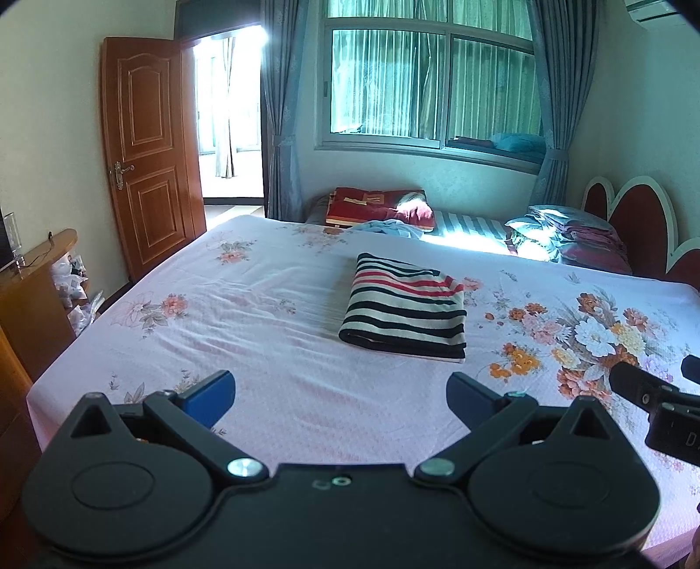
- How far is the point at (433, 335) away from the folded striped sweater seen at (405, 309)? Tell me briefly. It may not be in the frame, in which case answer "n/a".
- ~7.0 centimetres
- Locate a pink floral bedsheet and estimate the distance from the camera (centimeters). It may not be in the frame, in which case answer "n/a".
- (271, 315), 60.9 centimetres
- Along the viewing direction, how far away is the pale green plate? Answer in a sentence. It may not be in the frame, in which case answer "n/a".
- n/a
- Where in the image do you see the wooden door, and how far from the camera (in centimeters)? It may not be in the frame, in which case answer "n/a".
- (149, 149), 191.5 centimetres
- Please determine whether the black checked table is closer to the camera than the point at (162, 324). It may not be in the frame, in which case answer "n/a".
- n/a
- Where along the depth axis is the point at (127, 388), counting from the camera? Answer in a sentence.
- It's roughly 41.6 centimetres from the lens.
